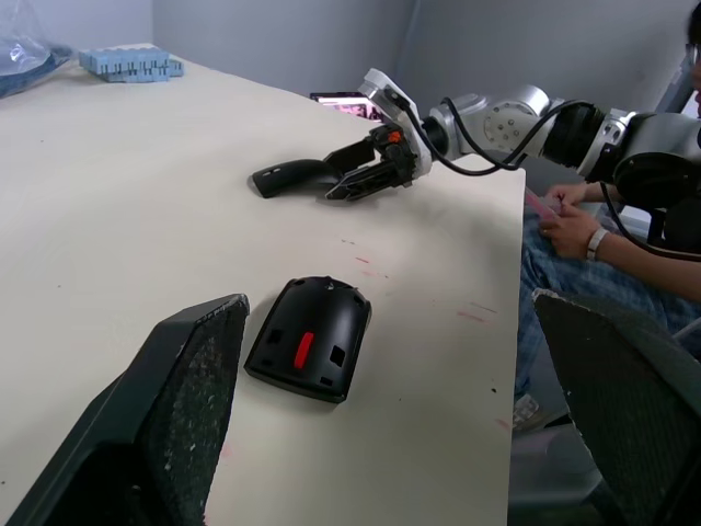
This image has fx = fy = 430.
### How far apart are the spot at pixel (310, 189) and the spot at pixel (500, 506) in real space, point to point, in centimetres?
34.0 centimetres

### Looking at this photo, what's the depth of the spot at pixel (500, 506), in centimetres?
20.4 centimetres

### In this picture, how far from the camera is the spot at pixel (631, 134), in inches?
15.0 inches

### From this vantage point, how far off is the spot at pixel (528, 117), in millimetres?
408 millimetres

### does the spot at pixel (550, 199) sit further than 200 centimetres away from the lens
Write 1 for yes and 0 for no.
0

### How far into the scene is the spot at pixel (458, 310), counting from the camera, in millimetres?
331 millimetres

